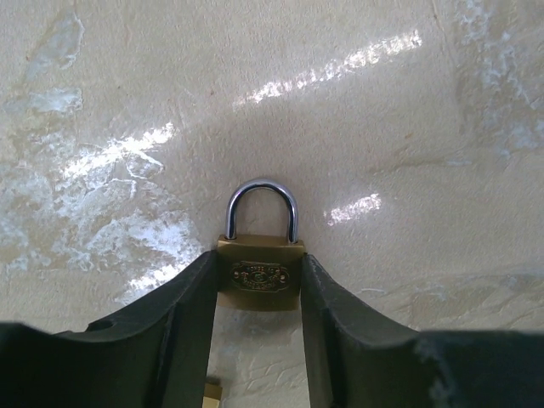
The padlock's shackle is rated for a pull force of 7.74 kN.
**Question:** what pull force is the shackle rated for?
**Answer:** 7.74 kN

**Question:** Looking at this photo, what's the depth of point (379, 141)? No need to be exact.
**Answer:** Somewhere near 6 in.

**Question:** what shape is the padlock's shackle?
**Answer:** An upside-down U

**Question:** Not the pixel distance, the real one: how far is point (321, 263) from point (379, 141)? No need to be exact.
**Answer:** Approximately 2 in.

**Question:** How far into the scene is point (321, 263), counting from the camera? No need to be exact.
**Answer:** The camera is 6 in from point (321, 263).

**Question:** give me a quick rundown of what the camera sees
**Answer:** A padlock lies on a worn beige surface with pale scuffs and bright light reflections, between two dark gripper fingers. A small part of another gold-coloured object shows at the bottom edge.

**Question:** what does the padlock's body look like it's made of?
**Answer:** Brass or brass-coloured metal

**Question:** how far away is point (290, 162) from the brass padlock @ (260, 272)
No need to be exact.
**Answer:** Best guess: 2 in.

